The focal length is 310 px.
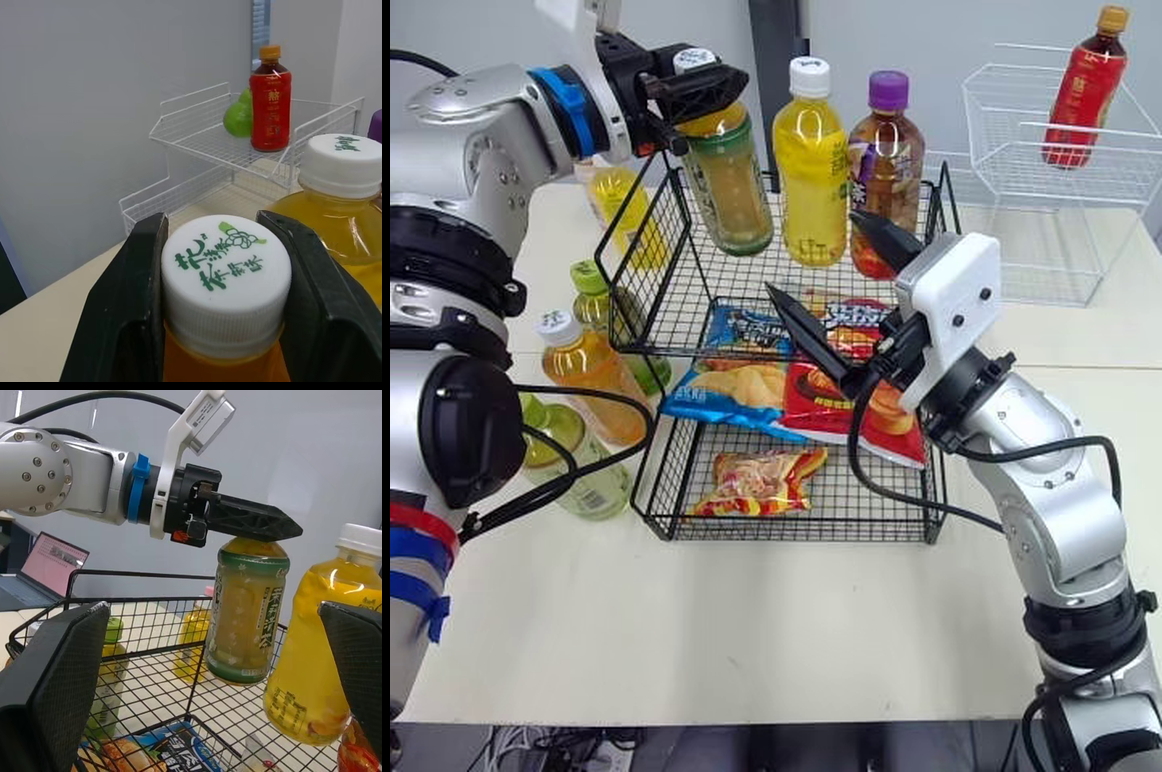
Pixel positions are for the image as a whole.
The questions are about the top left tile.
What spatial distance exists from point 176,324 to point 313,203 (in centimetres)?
7.3

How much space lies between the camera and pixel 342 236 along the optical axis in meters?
0.111

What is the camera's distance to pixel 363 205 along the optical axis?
111mm

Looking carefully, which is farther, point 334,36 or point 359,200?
point 334,36

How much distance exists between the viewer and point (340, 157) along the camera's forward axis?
0.104 metres

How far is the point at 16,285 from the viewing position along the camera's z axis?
1.958 ft

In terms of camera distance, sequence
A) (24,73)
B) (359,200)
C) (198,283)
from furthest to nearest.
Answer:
(24,73)
(359,200)
(198,283)

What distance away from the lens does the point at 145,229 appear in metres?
0.083

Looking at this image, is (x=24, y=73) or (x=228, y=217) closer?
(x=228, y=217)

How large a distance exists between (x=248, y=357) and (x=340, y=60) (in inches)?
27.04

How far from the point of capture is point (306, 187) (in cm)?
11.8

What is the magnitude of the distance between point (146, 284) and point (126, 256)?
0.037ft

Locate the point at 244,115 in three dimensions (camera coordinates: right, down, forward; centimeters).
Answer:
(7.3, -10.4, 43.5)

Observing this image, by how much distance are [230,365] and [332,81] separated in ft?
2.240

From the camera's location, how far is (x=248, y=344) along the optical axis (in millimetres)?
68

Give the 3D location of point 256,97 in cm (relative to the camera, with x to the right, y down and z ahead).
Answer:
(8.1, -11.6, 38.8)

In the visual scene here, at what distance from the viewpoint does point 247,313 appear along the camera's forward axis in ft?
0.206
